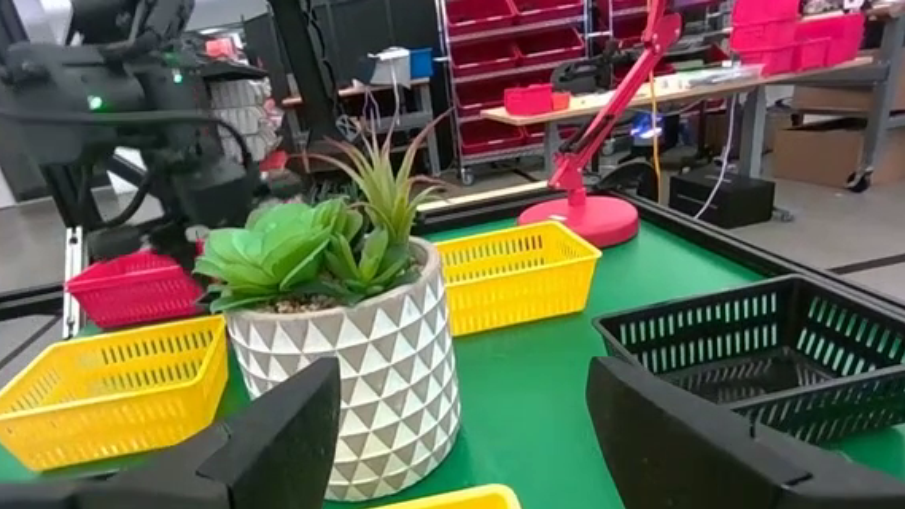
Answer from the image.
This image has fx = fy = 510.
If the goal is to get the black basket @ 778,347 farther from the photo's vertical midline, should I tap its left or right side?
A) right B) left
B
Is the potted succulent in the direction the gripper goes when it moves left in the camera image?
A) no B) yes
B
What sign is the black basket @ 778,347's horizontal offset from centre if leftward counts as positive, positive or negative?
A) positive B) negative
B
